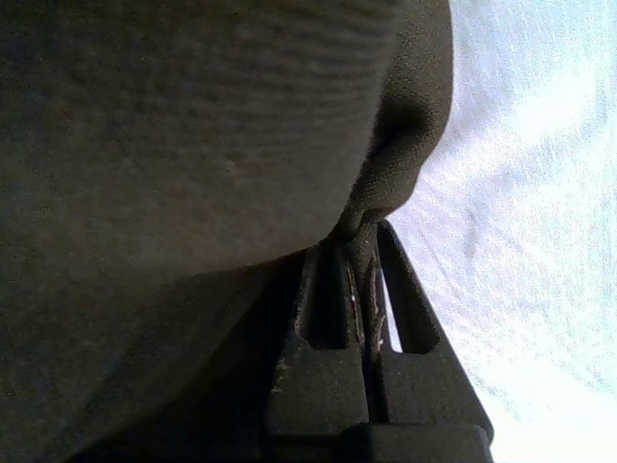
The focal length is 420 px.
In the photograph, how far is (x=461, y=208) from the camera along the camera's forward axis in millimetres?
202

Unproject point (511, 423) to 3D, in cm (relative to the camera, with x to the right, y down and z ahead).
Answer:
(11.5, 10.9, 22.9)

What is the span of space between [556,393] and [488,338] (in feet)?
0.173

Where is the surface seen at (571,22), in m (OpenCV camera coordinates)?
(0.119, -0.095, 0.183)

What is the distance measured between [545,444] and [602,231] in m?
0.126

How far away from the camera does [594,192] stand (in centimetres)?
19.7

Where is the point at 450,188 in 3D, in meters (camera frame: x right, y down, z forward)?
(0.069, -0.021, 0.200)

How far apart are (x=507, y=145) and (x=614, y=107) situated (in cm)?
5.1

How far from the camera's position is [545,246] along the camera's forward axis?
205mm

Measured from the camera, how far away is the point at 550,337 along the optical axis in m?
0.216

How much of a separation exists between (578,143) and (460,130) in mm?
56

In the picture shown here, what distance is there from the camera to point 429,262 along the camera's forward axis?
0.685ft

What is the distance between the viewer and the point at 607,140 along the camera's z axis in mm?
192

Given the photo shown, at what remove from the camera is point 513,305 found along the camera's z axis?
0.697 ft

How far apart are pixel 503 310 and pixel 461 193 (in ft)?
0.219

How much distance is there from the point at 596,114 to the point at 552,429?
0.172 m

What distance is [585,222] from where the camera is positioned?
7.91 inches

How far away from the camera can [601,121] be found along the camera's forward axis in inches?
7.48
